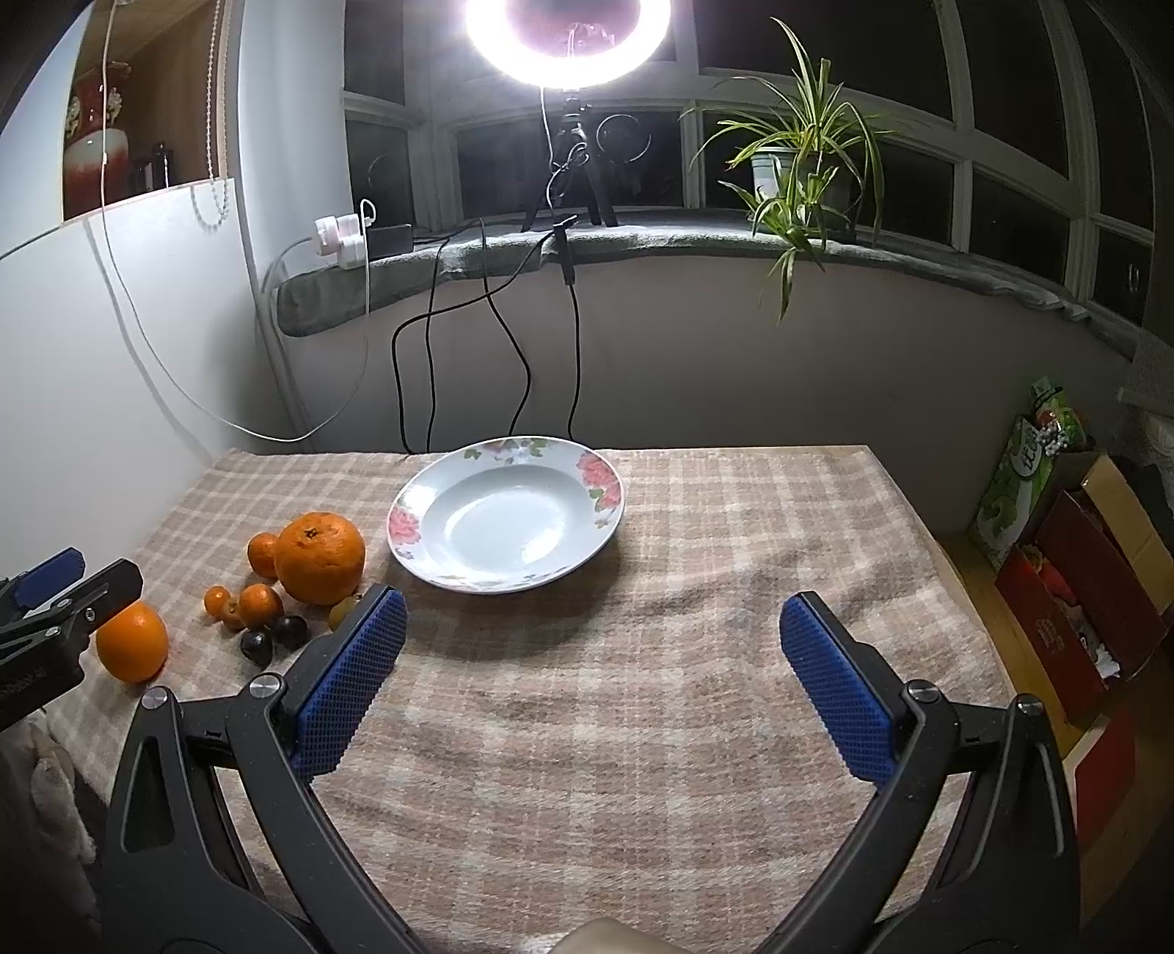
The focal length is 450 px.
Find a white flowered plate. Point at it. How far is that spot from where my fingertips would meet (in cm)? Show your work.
Where the fingertips would meet: at (594, 588), depth: about 12.9 cm
White flowered plate: at (507, 514), depth: about 35.4 cm
Ahead = object depth - fingertip depth = 35.4 - 12.9 = 22.5 cm
Right of the fingertips: about -6.7 cm
Down from the fingertips: about 0.4 cm
Total distance = sqrt(ahead^2 + right^2 + down^2) = sqrt(22.5^2 + (-6.7)^2 + 0.4^2) = 23.5 cm
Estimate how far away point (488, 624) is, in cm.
27.4
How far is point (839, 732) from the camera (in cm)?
6.9
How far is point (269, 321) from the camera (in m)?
0.53
